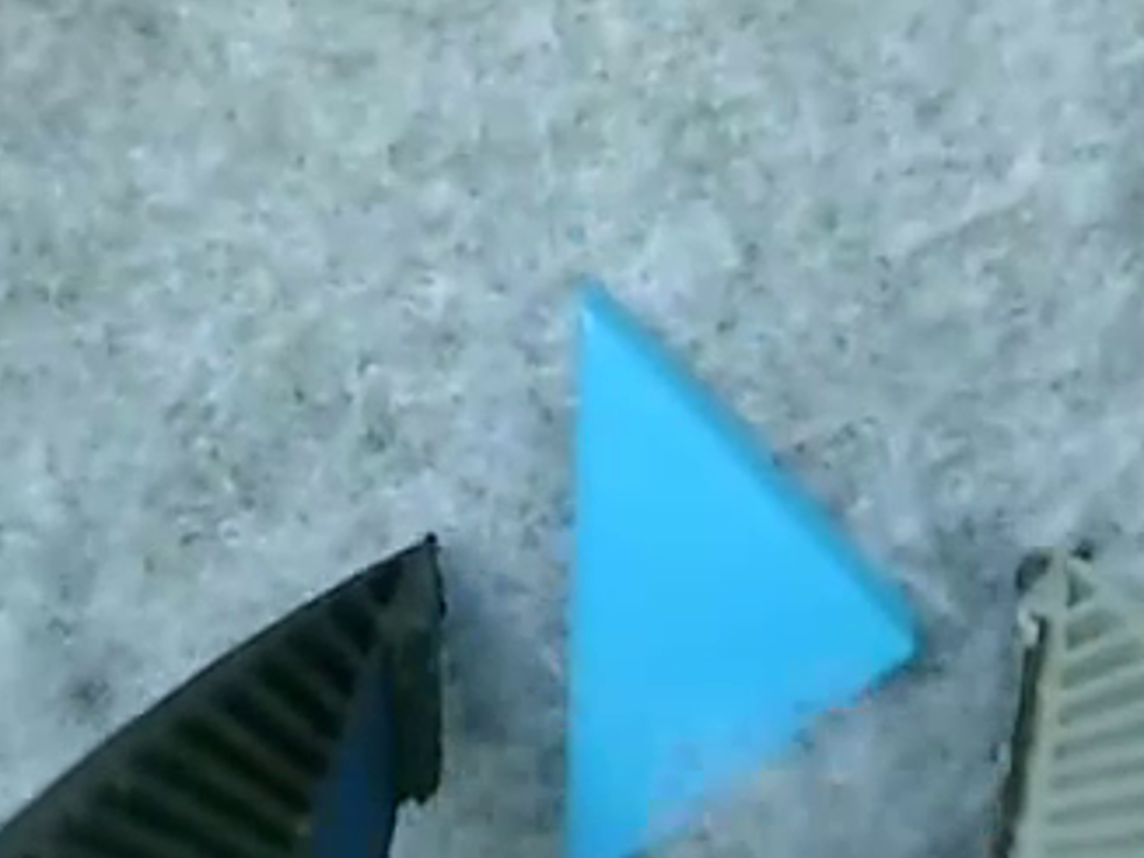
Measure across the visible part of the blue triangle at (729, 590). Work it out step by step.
Actual size ≈ 2.5 cm
Endpoints: (572, 590), (904, 590)
Size in the image = 904 - 572 = 332 px
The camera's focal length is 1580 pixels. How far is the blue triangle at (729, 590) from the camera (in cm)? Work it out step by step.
Depth = focal length · actual size / size in the image = 1580 · 2.5 / 332 = 11.9 cm
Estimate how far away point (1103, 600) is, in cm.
11.0
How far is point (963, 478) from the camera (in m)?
0.116
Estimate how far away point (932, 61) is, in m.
0.107
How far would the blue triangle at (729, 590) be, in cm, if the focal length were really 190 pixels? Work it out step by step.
Depth = focal length · actual size / size in the image = 190 · 2.5 / 332 = 1.4 cm
